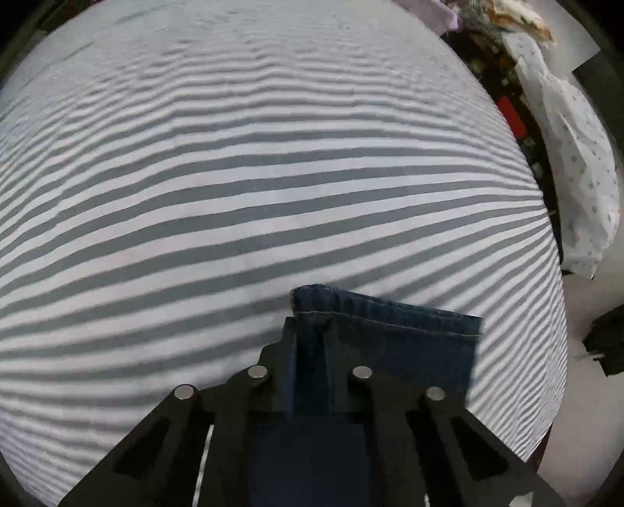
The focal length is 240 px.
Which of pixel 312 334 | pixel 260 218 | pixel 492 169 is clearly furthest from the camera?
pixel 492 169

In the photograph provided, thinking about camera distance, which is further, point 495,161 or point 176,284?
point 495,161

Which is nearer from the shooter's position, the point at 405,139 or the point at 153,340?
the point at 153,340

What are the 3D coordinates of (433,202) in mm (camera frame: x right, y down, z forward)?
(114, -58, 197)

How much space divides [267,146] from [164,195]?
83 mm

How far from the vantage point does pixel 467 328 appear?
6.46 inches

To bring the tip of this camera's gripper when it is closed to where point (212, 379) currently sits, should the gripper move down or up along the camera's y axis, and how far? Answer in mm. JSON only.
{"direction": "down", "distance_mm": 35}

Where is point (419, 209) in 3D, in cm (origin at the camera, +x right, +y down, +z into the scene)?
(9.4, -4.8, 19.1)

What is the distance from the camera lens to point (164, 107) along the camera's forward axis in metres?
0.145

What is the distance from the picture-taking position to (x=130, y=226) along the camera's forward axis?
128 millimetres

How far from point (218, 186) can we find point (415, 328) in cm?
17.1

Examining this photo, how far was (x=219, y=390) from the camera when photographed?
68 millimetres

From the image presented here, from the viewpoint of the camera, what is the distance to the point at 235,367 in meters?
0.134

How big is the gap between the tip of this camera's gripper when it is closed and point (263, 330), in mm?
33

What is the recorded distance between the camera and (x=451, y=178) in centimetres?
21.3

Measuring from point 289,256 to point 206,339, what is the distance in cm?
7.5

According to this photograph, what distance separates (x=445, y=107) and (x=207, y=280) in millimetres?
362

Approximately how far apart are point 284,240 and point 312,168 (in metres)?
0.061

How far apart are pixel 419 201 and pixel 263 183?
134mm

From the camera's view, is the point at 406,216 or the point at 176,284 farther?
the point at 406,216

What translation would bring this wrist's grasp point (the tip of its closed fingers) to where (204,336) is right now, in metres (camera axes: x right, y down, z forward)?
(-0.066, 0.008, 0.002)

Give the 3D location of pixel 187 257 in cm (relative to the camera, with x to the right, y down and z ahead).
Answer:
(-7.7, -0.4, 13.7)

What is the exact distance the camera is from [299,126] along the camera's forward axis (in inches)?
6.83

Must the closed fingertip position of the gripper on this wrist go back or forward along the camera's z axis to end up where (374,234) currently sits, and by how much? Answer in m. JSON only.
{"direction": "forward", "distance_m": 0.044}

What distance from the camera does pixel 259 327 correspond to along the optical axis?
0.142m

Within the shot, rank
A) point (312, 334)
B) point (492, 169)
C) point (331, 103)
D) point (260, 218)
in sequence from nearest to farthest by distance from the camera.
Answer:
point (312, 334) → point (260, 218) → point (331, 103) → point (492, 169)

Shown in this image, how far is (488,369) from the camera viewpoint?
7.40 inches
